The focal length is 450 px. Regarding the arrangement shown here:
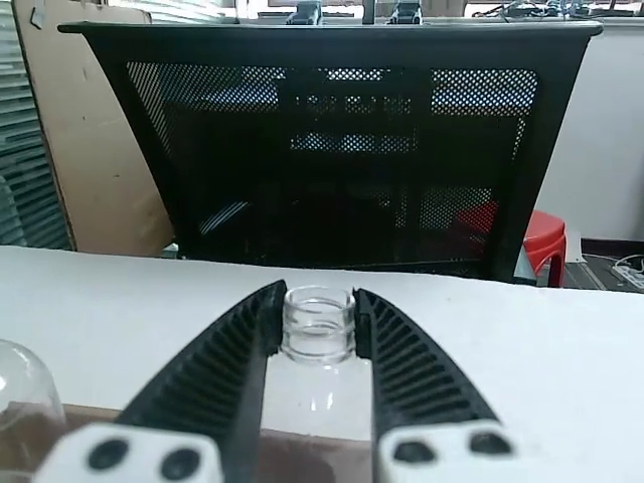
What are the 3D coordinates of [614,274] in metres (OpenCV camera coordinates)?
(1.168, 0.132, 1.879)

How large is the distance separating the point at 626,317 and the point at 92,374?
0.389 m

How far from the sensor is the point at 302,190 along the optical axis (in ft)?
2.017

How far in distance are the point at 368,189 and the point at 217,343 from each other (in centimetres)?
50.5

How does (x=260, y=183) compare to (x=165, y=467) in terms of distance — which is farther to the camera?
(x=260, y=183)

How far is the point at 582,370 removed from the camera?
11.85 inches

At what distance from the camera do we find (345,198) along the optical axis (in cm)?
61.0

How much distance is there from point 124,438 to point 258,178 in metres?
0.553

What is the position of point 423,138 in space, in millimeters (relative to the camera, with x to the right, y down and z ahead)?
(108, -122, 532)

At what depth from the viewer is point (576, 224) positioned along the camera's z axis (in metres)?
2.038

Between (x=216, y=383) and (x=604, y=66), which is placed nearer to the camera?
(x=216, y=383)

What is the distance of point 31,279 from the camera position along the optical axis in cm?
39.3

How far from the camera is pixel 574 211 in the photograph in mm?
2020

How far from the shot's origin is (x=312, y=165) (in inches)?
23.34

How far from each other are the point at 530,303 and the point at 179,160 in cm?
46.3

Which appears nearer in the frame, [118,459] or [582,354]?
[118,459]

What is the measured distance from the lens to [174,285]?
396 millimetres
